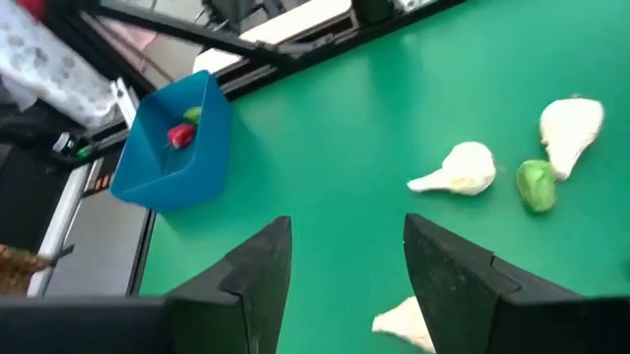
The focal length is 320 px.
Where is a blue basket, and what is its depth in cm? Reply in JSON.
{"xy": [167, 178], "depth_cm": 35.2}
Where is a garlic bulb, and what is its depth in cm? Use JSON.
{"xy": [465, 176], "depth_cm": 25.4}
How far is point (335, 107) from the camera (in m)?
0.403
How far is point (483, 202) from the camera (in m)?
0.269
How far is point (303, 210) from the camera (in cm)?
33.9
